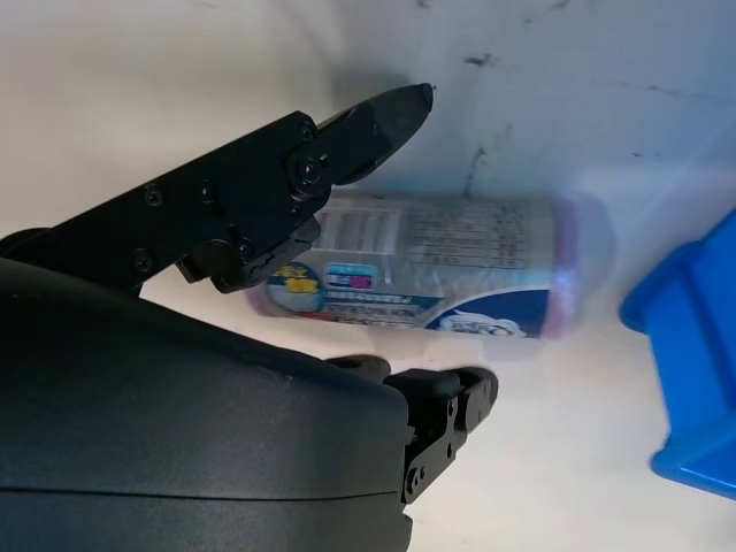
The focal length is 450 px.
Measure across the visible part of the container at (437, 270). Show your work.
Actual size ≈ 4.9 cm
Edge pixels: (408, 327), (413, 194)
Size in pixels = √((413 - 408)² + (327 - 194)²) = 133 px
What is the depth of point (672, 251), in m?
0.17
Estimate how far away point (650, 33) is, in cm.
12.4
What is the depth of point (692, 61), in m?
0.13
